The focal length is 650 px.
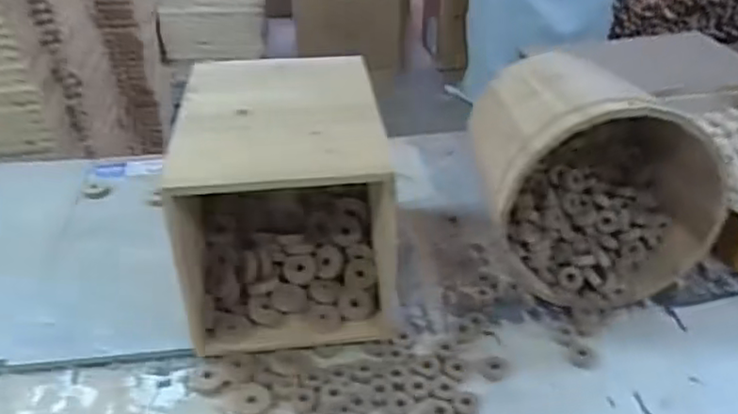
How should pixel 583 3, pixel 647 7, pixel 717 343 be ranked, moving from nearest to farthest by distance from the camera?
pixel 717 343 → pixel 583 3 → pixel 647 7

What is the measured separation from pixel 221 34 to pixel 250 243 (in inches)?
76.80

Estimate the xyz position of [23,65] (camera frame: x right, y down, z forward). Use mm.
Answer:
(-521, -213, 978)

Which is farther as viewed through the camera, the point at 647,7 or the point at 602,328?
the point at 647,7

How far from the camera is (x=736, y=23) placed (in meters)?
2.471

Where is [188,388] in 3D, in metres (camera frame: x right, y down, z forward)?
(-0.172, 0.172, 0.619)

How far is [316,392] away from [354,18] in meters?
1.765

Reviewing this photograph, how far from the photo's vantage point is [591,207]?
71.1 cm

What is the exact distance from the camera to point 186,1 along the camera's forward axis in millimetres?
2457

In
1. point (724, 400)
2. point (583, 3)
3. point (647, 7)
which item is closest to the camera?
point (724, 400)

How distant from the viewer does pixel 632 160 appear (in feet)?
2.511

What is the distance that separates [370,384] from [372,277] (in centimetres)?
12.4

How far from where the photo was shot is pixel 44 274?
2.440ft

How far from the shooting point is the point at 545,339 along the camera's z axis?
0.661m

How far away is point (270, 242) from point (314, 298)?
0.078m

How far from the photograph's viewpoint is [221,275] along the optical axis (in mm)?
680

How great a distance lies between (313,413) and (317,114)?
0.286m

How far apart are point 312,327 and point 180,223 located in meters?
0.182

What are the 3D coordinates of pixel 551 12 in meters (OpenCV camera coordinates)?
(0.612, -0.653, 2.183)

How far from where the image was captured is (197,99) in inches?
26.02

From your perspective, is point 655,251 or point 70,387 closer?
point 70,387

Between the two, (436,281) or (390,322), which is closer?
(390,322)

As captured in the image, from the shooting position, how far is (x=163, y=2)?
96.12 inches
